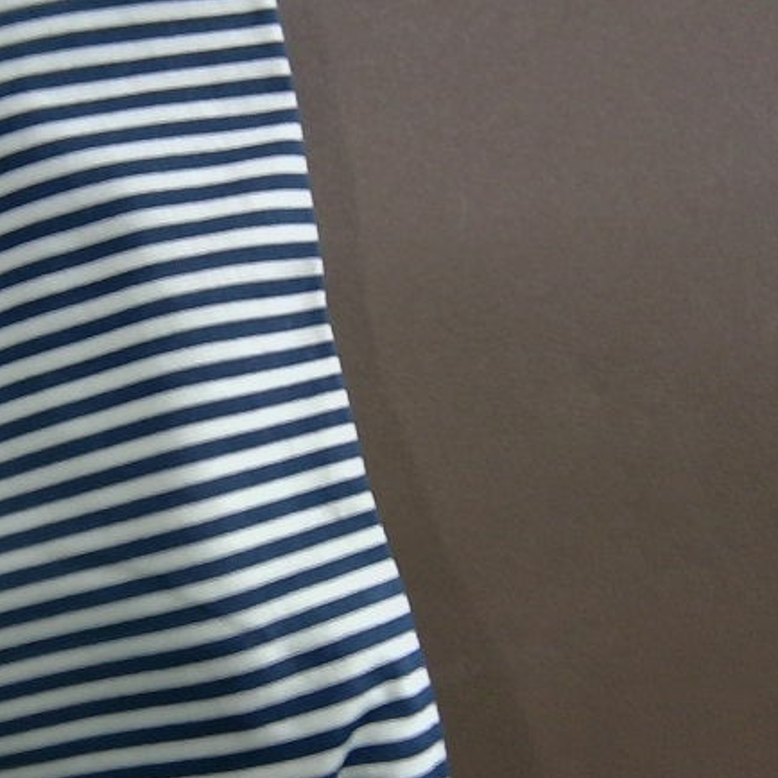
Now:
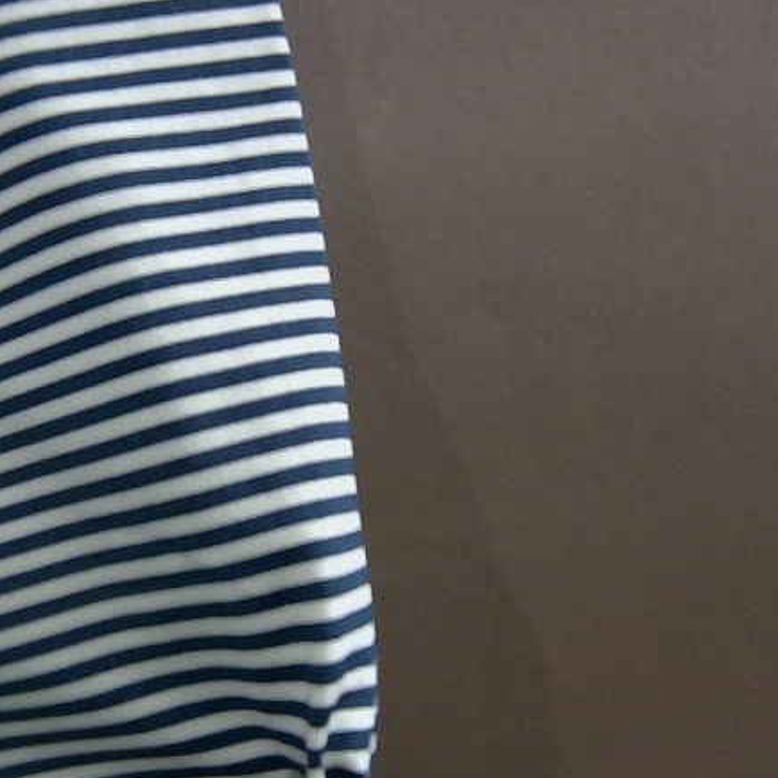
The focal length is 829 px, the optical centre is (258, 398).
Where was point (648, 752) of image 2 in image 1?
out of view
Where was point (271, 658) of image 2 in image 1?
[378, 772]
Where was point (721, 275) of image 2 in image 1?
out of view
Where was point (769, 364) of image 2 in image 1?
out of view
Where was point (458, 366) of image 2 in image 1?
[561, 454]
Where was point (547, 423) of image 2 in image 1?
[657, 515]
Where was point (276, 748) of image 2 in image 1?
out of view
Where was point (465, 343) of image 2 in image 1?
[569, 430]
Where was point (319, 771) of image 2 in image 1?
out of view
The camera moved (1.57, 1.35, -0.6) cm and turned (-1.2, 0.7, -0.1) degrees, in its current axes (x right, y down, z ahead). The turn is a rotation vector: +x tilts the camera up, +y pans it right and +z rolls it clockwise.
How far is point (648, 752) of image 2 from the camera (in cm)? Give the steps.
In image 1: out of view, so can't triangulate
Depth by eye ≈ 15.9 cm
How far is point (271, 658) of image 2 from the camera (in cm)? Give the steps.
In image 1: (378, 772)
Lens distortion: small
Corrected for the turn = (378, 772) rotated by (1.2, -0.7, 0.1) degrees = (366, 751)
Disparity in x = 366 - 271 = 95 px
Pixels from centre = 366 - 258 = 108 px
Depth = (focal length * move right - pixels from centre * move ahead) / disparity = (829 * 1.57 - 108 * (-0.6)) / 95 = (1301.53 - (-64.8)) / 95 = 1366.33 / 95 = 14.4 cm
